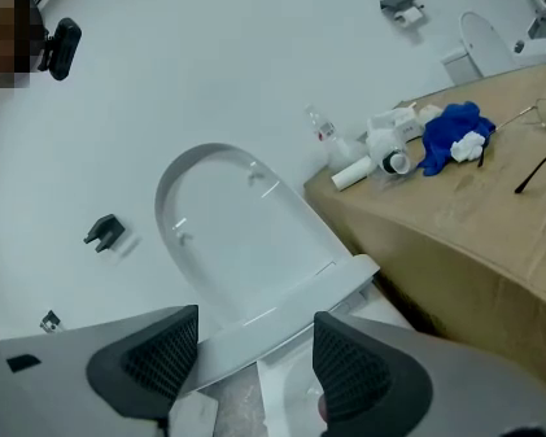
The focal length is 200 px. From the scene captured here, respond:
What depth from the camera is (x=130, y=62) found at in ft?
1.833

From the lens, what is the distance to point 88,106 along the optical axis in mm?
584

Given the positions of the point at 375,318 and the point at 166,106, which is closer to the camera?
the point at 375,318

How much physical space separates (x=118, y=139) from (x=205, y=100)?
0.407 meters

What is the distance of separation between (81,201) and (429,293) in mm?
1247

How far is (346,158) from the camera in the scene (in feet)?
1.527

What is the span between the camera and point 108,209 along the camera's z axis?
713 mm

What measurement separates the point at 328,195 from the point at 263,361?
45.4 centimetres

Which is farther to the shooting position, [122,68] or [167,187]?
[122,68]

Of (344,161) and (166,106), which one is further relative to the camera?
(166,106)

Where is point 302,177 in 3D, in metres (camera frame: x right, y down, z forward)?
(0.114, -0.158, 0.732)

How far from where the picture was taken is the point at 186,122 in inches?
25.66

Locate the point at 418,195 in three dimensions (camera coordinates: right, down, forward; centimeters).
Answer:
(21.5, -3.4, 25.5)

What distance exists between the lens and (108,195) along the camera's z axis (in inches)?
27.44

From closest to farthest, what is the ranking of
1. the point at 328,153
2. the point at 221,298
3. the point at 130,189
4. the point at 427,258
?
the point at 427,258, the point at 221,298, the point at 328,153, the point at 130,189

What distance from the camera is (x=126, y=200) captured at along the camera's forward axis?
2.332ft

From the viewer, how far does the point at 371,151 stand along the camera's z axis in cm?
39.8

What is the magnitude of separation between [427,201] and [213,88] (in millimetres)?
740

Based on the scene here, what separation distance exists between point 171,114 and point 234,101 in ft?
0.807

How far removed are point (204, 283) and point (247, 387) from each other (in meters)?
0.821

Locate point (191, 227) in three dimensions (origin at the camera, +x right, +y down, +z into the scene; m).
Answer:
(-0.224, 0.025, 0.508)

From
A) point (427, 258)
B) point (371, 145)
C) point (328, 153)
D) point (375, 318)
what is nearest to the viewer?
point (427, 258)

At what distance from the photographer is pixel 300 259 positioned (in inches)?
20.53
